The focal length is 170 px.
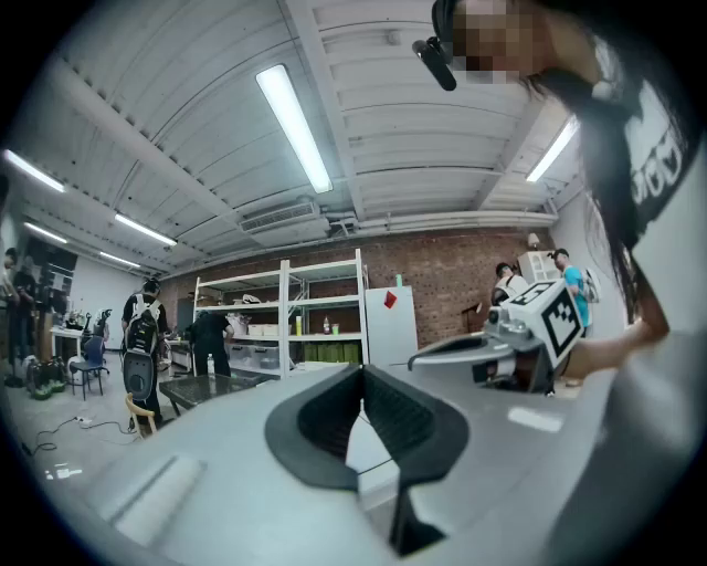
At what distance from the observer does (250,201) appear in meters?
2.12

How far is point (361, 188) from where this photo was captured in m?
2.14

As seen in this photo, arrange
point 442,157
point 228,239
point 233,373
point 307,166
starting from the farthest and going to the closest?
point 228,239
point 233,373
point 442,157
point 307,166

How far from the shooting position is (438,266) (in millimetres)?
2430

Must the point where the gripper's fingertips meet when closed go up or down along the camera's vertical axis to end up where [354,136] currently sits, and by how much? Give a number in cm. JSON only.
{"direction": "up", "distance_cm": 156.6}

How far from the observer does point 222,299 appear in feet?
9.84

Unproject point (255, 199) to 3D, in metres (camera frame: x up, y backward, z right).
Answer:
(1.233, -2.102, -1.489)

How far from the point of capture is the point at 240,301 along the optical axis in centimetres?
222.3

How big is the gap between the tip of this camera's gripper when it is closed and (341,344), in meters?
2.07

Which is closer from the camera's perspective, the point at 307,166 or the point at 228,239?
the point at 307,166

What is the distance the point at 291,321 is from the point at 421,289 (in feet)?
6.60

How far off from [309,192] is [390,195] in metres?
1.17

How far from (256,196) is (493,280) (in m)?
3.81

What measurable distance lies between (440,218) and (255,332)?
3.11m

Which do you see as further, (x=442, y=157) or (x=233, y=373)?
(x=233, y=373)

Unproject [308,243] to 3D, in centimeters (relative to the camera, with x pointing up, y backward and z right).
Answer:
(66.5, -274.4, -81.3)

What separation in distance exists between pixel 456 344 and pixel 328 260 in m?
2.69

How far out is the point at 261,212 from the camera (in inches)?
94.41

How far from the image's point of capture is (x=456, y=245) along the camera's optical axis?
8.050 ft

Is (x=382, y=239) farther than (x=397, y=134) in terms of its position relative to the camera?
Yes

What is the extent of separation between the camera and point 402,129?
1329mm

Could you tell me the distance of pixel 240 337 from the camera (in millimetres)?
2038

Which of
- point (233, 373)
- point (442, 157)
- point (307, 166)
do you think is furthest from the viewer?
point (233, 373)

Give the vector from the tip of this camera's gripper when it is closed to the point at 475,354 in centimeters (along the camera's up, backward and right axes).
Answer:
(-1.8, -2.8, 11.0)

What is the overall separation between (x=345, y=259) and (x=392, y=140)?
179.2 centimetres

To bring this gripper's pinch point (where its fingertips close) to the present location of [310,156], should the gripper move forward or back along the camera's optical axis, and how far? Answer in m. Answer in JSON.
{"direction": "forward", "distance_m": 1.104}

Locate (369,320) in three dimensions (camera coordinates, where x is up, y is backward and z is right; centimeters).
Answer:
(-41.6, -182.5, 14.5)
